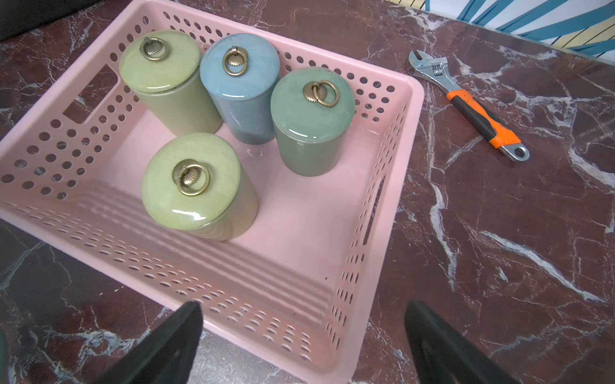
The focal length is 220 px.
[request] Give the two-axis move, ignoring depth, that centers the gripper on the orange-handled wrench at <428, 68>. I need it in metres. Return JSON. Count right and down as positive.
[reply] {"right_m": 0.180, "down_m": -0.094}
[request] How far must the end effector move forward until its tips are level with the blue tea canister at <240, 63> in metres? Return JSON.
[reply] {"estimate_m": 0.168}
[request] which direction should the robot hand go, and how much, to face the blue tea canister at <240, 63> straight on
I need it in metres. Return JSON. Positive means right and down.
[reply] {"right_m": -0.060, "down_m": -0.096}
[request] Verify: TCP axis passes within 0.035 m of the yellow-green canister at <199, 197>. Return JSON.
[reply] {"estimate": false}
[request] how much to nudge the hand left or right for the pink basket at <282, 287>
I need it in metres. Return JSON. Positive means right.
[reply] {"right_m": -0.022}
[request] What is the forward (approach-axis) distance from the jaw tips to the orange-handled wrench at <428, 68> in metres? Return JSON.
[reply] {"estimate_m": 0.293}
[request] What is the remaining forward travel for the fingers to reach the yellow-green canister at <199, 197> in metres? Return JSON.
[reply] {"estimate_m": 0.079}
